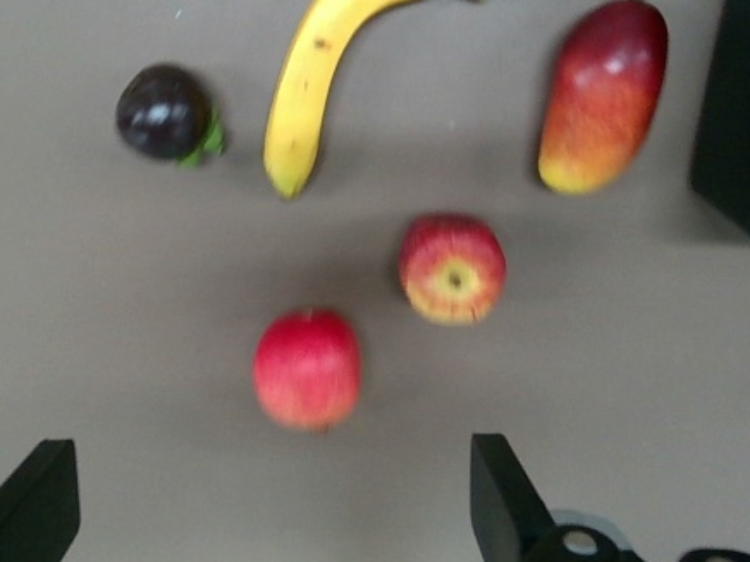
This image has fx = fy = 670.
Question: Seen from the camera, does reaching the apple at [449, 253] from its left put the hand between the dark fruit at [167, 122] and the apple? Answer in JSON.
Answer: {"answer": "yes"}

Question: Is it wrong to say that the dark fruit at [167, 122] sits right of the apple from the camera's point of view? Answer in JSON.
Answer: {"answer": "yes"}

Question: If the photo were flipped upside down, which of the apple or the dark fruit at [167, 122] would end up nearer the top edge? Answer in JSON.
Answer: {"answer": "the apple"}

